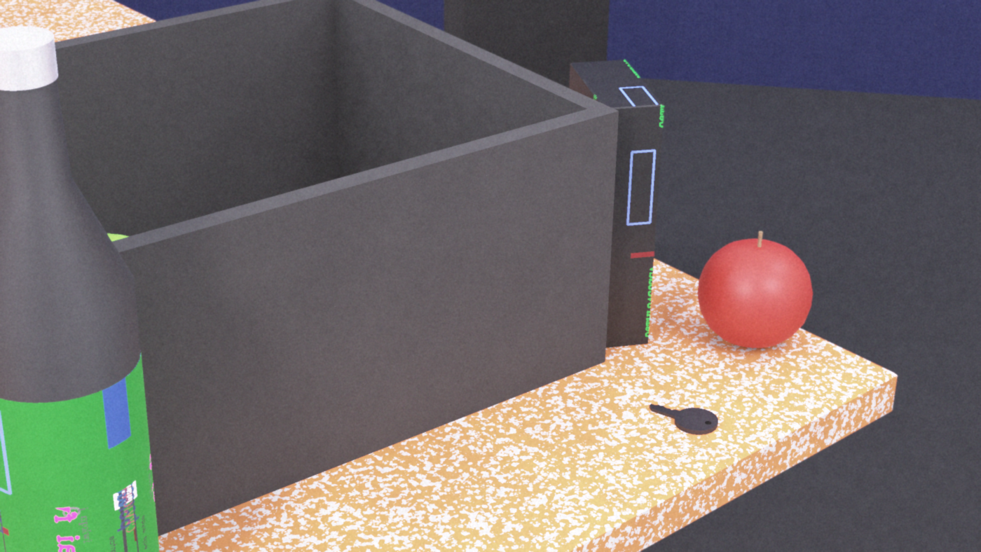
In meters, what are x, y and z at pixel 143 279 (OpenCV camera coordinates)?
(-0.170, 0.002, 0.814)

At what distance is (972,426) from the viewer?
94.67 inches

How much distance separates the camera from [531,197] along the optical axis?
0.957 metres

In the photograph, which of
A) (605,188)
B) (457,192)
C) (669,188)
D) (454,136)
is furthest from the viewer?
(669,188)

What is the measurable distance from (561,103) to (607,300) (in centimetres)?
12.8

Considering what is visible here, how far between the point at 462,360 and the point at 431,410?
34mm

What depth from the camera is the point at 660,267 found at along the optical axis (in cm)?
117.0

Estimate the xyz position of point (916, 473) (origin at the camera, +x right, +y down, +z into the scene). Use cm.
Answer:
(58.9, 27.3, 229.6)

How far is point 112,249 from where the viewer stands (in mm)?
726

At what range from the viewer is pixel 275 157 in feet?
3.907

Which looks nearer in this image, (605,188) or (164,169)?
(605,188)

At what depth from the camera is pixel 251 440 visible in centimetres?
89.5

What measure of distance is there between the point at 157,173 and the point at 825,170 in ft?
7.457

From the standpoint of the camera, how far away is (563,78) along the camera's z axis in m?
2.573

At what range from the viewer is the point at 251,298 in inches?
33.82

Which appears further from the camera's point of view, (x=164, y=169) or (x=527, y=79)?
(x=164, y=169)

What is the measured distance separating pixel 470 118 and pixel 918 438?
4.859 ft
